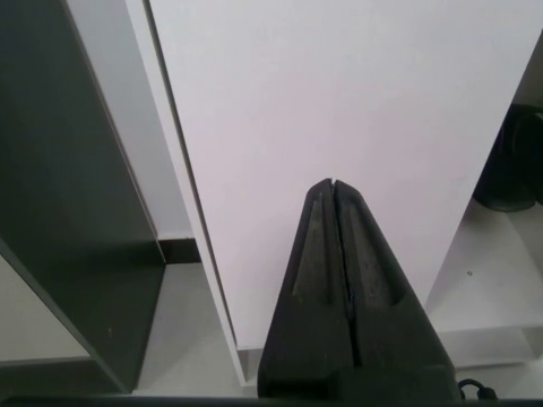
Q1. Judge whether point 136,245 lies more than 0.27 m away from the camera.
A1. yes

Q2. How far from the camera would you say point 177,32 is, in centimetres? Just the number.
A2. 21.9

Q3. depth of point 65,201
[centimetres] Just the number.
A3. 42.6

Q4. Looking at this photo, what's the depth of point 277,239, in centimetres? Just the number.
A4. 33.7

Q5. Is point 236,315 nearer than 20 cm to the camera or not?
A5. no

